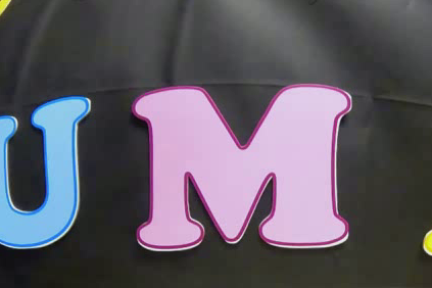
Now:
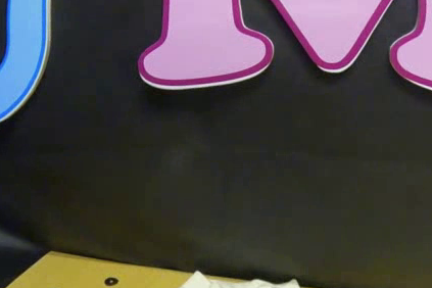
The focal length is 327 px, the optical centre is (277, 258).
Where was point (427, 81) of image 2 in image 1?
[277, 242]
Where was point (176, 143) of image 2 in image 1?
[152, 277]
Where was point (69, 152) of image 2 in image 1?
[79, 275]
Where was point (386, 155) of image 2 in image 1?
[268, 281]
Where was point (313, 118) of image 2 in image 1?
[227, 265]
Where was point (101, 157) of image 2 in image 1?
[102, 281]
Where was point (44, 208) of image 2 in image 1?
out of view
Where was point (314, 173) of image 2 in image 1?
out of view
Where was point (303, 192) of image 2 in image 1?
out of view
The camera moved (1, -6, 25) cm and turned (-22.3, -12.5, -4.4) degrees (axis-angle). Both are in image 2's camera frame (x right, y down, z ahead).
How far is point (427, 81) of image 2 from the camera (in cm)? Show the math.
Same point in image 1: (277, 242)
Lens distortion: too large to triangulate
Estimated depth ≈ 21.0 cm
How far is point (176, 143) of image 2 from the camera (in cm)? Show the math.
Same point in image 1: (152, 277)
Lens distortion: too large to triangulate
Estimated depth ≈ 29.9 cm
